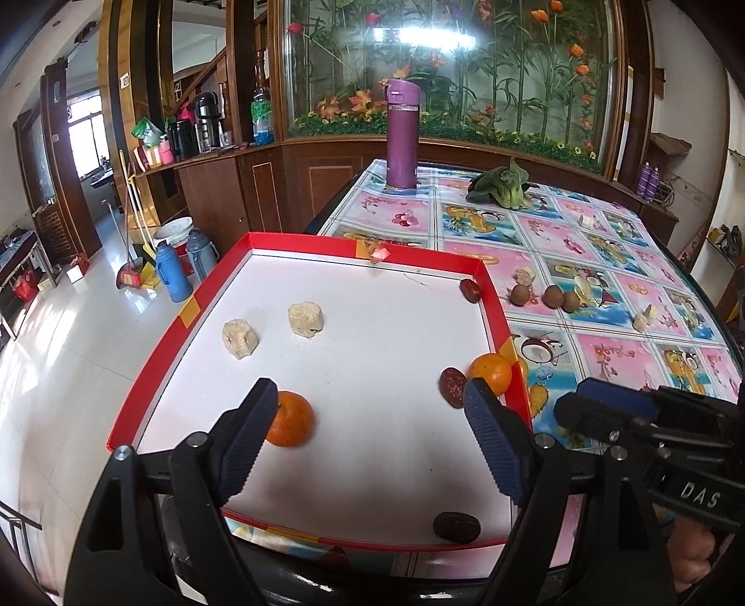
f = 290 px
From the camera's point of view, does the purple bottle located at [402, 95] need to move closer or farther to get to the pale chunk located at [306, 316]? closer
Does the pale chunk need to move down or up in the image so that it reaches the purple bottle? up
